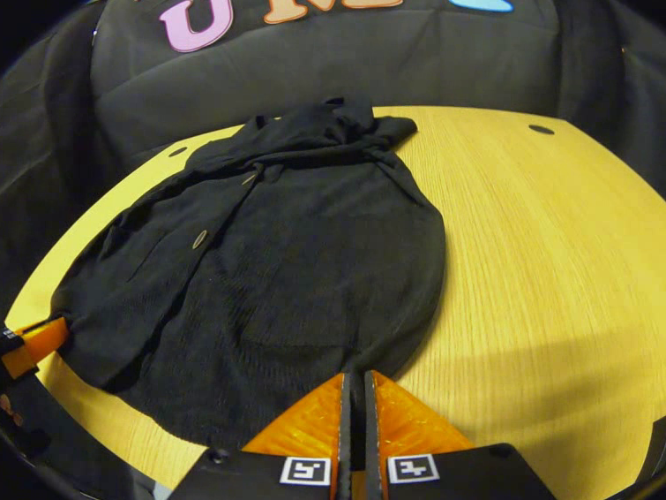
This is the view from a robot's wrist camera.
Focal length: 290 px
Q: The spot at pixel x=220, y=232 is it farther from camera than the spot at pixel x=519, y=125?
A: No.
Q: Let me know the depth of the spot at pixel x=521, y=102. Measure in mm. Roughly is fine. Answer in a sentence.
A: I'd say 526 millimeters.
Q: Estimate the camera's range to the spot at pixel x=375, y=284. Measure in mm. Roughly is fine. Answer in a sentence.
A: I'd estimate 184 millimeters.
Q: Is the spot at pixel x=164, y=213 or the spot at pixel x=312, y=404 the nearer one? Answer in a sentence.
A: The spot at pixel x=312, y=404 is in front.
